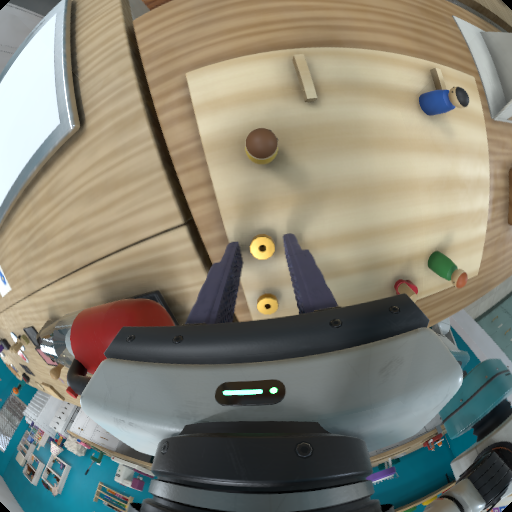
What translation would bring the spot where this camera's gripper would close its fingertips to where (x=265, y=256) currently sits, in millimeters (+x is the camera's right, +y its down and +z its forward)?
(3, 7, 4)

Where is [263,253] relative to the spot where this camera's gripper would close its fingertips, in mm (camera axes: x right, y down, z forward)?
(1, 4, 3)

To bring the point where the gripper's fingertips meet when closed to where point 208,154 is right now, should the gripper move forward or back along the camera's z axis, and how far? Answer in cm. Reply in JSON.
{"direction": "back", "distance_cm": 2.3}

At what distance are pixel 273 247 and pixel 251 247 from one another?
2.1cm

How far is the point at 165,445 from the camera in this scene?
33mm

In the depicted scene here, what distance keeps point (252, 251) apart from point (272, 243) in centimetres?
2.1

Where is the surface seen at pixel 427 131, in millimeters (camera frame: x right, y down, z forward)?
(197, -143, 159)

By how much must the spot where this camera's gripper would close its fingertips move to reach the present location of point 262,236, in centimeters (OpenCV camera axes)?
(0.0, -1.2, -0.4)

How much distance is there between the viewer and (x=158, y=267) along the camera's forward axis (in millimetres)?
244

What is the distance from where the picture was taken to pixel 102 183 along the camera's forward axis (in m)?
0.202

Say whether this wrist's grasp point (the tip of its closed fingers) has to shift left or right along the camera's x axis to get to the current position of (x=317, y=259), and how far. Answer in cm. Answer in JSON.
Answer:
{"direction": "right", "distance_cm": 6.1}

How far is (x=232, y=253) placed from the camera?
0.177 m

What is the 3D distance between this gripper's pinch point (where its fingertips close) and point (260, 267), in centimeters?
3.0

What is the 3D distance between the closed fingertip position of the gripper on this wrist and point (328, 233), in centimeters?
7.2

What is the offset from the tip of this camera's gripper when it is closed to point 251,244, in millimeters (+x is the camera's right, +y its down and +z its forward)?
(-11, -4, -1)

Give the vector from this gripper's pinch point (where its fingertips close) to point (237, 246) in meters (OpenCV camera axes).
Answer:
(-0.023, -0.002, -0.013)

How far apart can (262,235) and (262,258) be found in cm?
2.3

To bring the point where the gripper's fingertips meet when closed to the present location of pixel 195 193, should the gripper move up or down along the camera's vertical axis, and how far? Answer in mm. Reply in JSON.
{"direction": "up", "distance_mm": 58}

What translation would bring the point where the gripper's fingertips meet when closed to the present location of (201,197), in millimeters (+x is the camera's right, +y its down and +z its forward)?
(-63, -54, 2)

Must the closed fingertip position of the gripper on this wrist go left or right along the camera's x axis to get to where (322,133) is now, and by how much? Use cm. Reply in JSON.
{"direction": "right", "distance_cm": 5.7}
